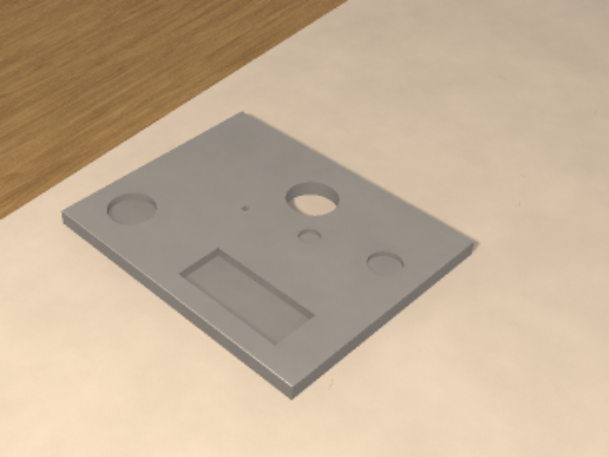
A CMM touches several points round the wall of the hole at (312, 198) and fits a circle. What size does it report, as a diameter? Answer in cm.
4 centimetres

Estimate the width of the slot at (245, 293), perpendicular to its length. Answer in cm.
3 centimetres

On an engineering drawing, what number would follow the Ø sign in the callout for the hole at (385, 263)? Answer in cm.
2 centimetres

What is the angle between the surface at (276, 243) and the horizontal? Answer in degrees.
0°

